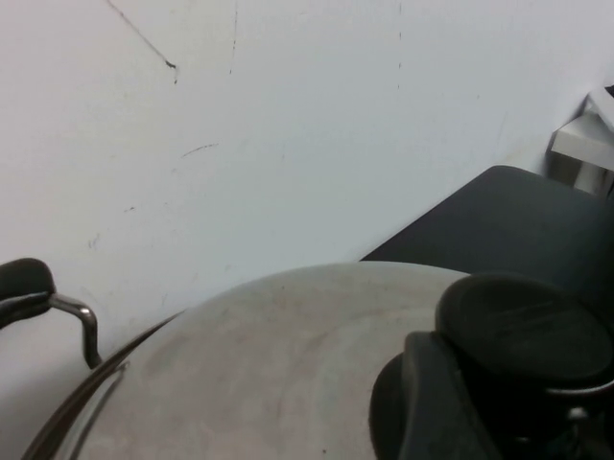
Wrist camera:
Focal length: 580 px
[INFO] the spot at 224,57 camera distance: 0.283 m
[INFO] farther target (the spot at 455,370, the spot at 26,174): the spot at 26,174
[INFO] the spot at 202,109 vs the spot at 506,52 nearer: the spot at 202,109
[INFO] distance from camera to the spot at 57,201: 0.254 m
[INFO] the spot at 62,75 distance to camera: 0.229 m
